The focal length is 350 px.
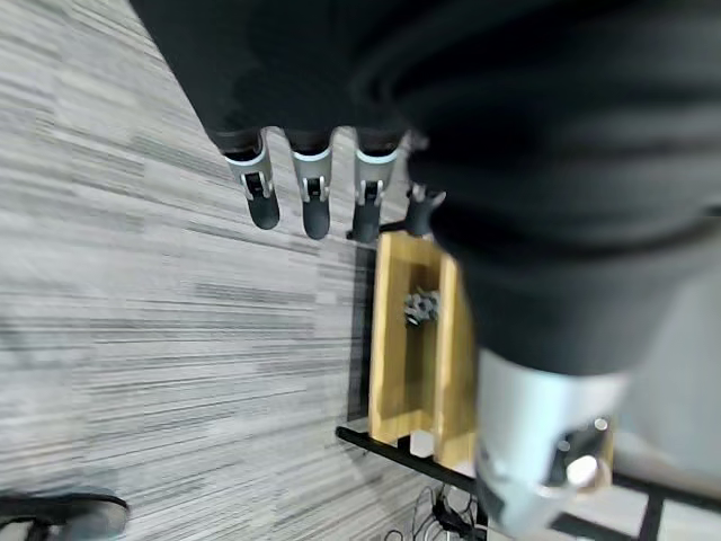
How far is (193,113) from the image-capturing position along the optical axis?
24.92 inches

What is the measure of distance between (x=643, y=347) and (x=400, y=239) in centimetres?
87.1

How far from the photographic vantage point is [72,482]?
1.711 ft

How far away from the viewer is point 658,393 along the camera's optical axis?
68.5cm

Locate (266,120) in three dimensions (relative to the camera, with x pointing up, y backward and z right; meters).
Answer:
(0.040, -0.081, -0.023)

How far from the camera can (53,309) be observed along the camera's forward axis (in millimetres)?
504

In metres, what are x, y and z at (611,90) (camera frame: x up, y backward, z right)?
(0.024, -0.042, 0.029)

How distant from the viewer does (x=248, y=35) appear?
0.198ft

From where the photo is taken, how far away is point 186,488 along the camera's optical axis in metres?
0.646

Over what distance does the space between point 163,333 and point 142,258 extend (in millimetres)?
131

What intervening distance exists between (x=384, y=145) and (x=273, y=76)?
0.174 feet

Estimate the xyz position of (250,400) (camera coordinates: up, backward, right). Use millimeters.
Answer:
(-229, -741, -247)

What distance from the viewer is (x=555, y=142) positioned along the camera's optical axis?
48mm

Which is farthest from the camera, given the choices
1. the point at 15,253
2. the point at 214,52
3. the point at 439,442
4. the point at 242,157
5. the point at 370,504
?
the point at 370,504

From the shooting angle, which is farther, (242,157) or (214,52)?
(242,157)

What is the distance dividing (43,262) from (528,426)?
2.138 ft

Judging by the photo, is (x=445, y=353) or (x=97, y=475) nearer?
(x=97, y=475)

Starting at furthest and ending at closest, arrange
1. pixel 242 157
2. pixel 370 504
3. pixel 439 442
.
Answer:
pixel 370 504 > pixel 439 442 > pixel 242 157

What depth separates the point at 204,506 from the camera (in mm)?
672

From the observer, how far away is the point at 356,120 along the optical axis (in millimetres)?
79

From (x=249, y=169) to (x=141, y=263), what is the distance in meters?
0.562

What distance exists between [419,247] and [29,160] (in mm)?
786

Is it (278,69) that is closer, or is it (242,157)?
(278,69)
